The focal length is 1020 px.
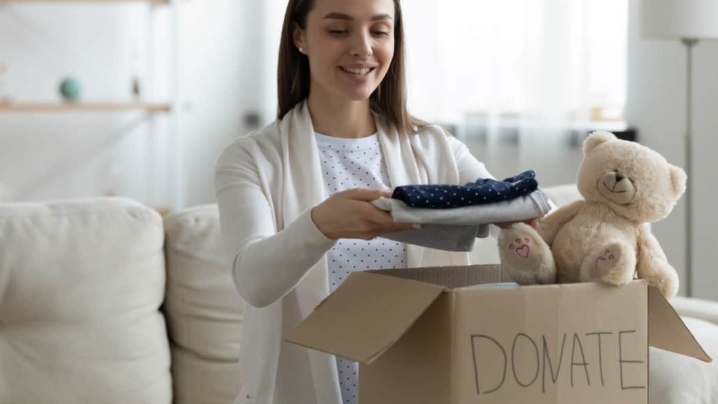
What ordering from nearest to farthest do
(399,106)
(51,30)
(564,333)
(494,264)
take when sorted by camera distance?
1. (564,333)
2. (494,264)
3. (399,106)
4. (51,30)

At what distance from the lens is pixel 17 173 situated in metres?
5.05

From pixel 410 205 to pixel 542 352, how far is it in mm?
183

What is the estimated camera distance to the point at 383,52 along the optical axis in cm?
135

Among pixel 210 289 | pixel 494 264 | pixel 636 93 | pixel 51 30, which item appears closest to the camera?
pixel 494 264

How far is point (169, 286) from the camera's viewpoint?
1.95 m

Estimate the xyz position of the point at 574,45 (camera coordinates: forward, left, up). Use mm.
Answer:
(3550, -749, 546)

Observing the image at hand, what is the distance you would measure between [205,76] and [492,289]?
181 inches

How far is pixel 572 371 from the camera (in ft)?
3.08

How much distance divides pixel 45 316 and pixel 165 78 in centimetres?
354

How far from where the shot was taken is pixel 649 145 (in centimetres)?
345

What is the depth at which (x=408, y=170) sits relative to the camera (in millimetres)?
1456

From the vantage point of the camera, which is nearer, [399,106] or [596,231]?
[596,231]

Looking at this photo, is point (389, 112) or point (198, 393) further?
point (198, 393)

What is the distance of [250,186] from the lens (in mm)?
1345

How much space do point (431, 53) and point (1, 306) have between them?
2668 millimetres

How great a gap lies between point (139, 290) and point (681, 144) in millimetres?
2070

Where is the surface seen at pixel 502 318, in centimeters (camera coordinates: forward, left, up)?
(91, -13, -10)

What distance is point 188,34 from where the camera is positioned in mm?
5297

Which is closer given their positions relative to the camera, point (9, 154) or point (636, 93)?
point (636, 93)

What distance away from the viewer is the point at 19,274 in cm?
181

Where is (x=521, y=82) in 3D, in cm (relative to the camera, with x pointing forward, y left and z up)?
(378, -60, 44)

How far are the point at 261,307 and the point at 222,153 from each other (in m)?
0.26
